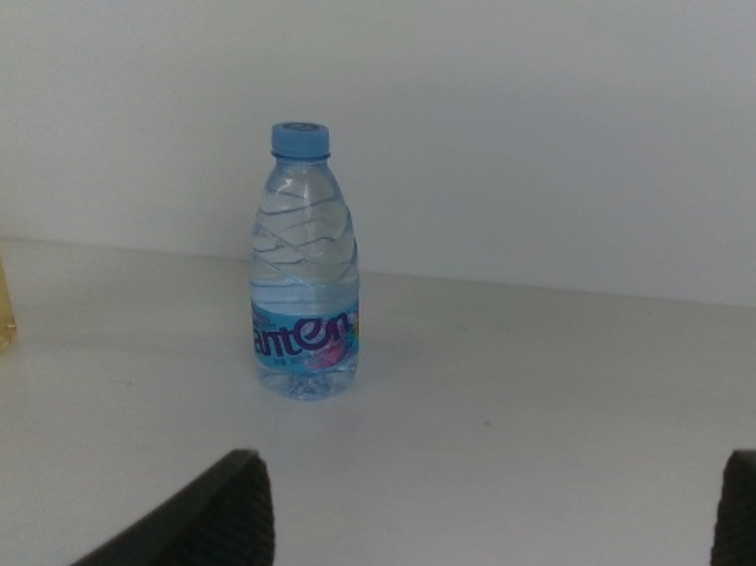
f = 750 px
TCP delta to the blue cap: Left by 0.100 m, up by 0.008 m, forward by 0.332 m
the bottle at 303,256 left-right offset: Left by 0.101 m
the bottle at 303,256 distance along gripper axis: 0.324 m
